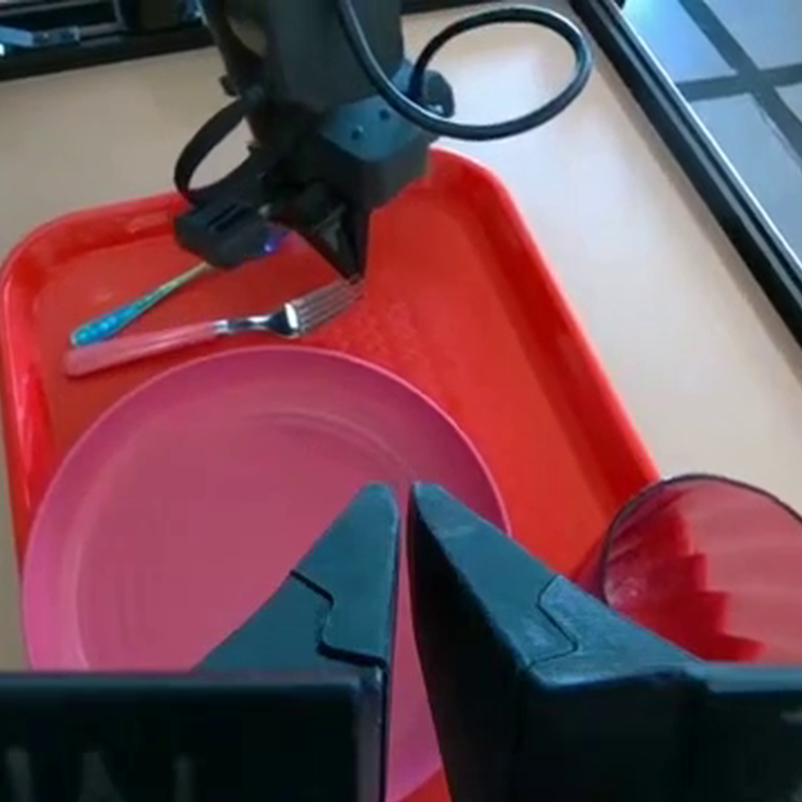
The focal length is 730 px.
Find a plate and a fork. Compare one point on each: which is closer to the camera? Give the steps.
Plate: pixel (222, 462), depth ≈ 42.8 cm
Fork: pixel (308, 312), depth ≈ 48.3 cm
Comparison: 42.8 < 48.3
Answer: plate
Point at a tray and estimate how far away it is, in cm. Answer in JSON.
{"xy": [462, 316], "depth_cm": 49.1}
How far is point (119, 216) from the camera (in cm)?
49.9
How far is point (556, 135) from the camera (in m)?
0.57
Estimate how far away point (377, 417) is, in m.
0.43
